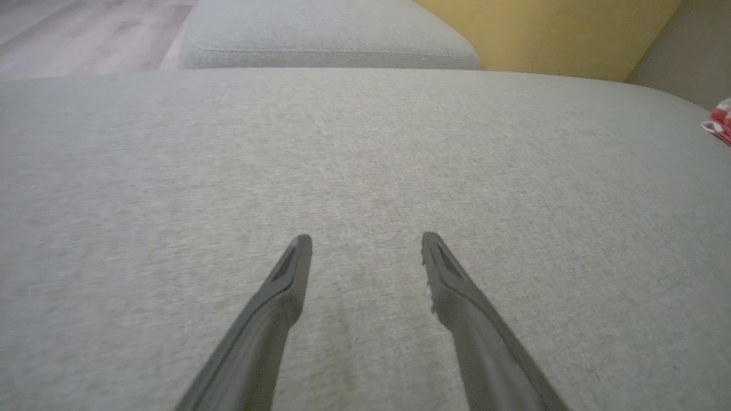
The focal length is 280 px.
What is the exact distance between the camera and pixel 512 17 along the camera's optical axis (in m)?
0.512

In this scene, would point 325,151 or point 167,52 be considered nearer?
point 325,151

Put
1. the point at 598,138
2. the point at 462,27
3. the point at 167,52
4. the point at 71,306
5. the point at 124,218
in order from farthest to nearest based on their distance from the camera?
the point at 167,52 > the point at 462,27 > the point at 598,138 > the point at 124,218 > the point at 71,306

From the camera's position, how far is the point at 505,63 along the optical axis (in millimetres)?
548

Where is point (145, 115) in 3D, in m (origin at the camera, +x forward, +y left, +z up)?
(0.191, 0.154, 0.072)

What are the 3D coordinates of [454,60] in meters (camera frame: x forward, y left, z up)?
(0.512, -0.165, 0.292)

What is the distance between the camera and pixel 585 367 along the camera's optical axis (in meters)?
0.110

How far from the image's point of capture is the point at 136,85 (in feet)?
0.734

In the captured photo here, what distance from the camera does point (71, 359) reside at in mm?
90

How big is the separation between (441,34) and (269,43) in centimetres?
32.1

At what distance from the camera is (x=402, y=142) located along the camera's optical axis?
0.628ft

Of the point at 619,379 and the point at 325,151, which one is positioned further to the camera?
the point at 325,151

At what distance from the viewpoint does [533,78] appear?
0.336 m

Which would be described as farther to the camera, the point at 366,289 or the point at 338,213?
the point at 338,213

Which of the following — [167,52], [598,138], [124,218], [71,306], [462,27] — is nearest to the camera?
[71,306]

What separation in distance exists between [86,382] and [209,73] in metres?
0.256

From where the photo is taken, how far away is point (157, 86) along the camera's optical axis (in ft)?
0.736

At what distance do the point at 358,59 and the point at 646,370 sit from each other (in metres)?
0.493

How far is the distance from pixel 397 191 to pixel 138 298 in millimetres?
128

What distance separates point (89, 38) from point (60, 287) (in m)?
1.800

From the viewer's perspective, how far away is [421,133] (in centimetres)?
20.2

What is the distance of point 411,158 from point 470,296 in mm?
121

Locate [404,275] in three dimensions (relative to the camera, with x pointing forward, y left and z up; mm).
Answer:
(125, -17, -26)
